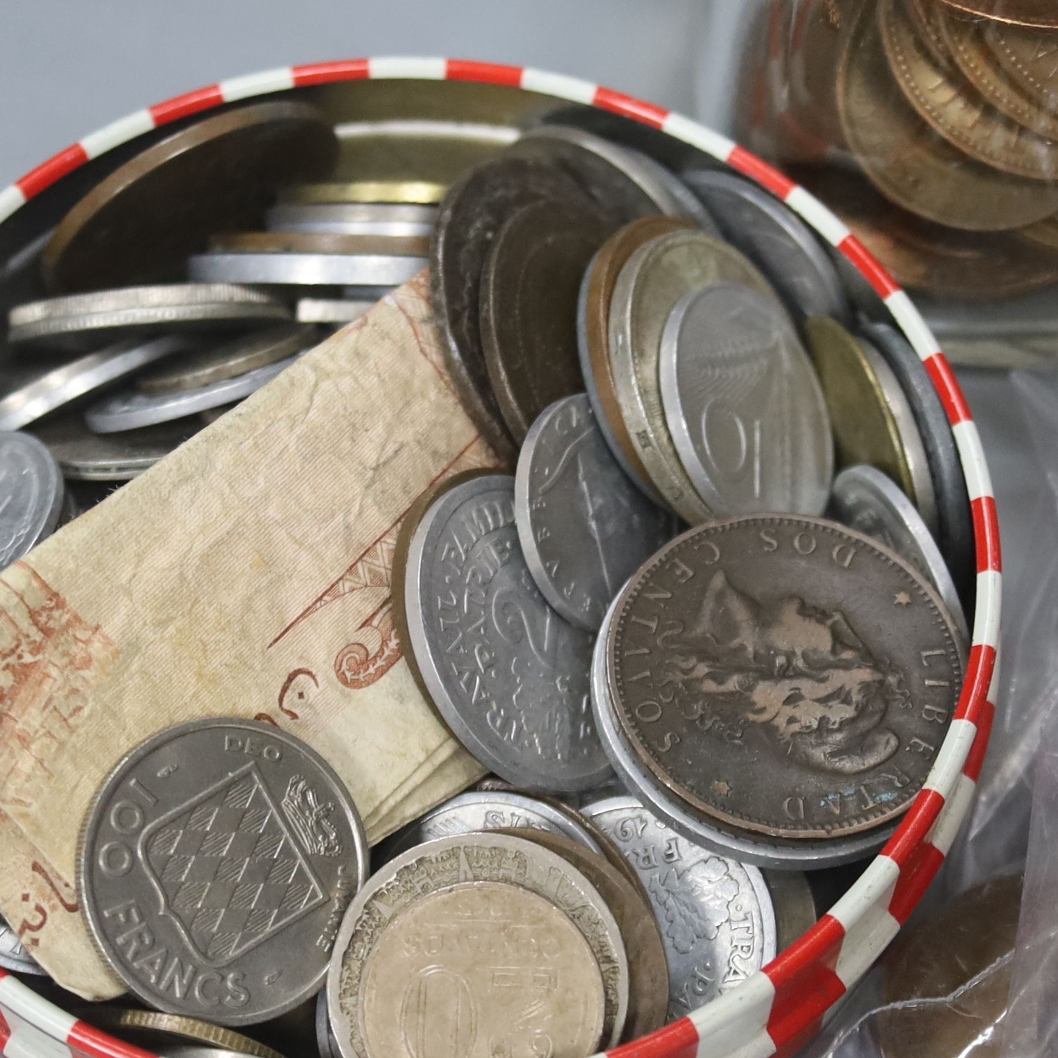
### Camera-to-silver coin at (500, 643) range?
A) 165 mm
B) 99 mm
A) 165 mm

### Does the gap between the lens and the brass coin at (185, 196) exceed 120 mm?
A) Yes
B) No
A) Yes

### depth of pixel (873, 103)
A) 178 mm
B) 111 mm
A) 178 mm

